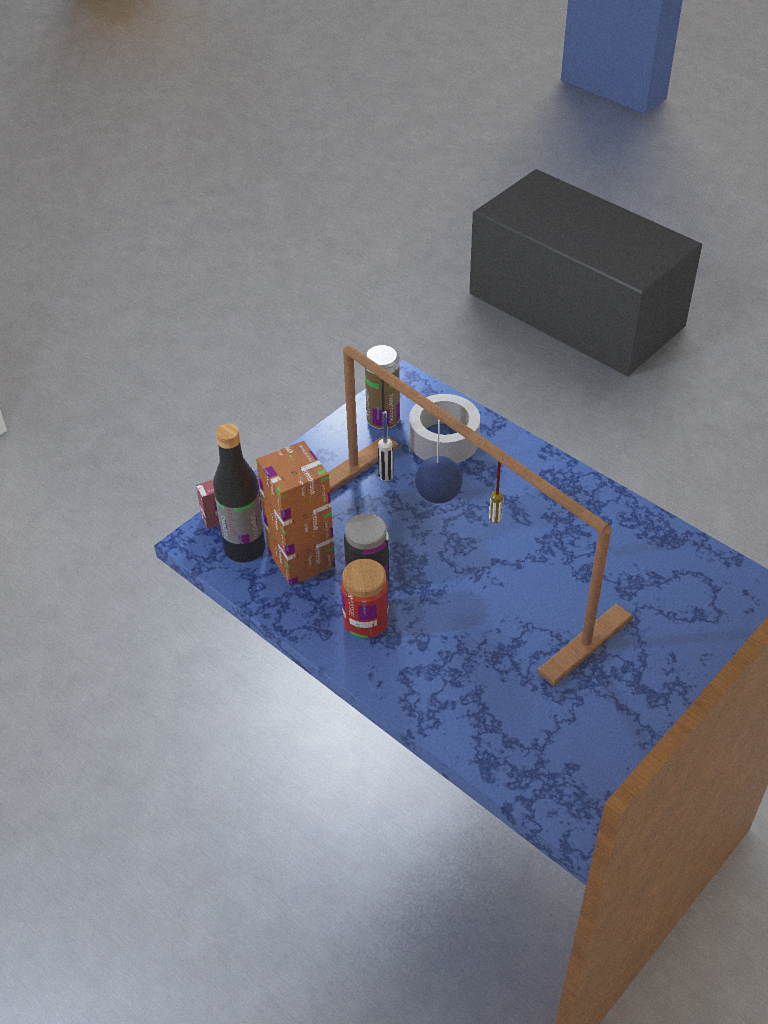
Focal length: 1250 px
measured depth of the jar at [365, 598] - 1.63 m
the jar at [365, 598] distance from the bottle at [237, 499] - 0.23 m
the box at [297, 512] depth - 1.66 m
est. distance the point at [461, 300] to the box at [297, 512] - 1.67 m
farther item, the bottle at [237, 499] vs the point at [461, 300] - the point at [461, 300]
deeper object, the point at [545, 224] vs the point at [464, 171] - the point at [464, 171]
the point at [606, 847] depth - 1.36 m
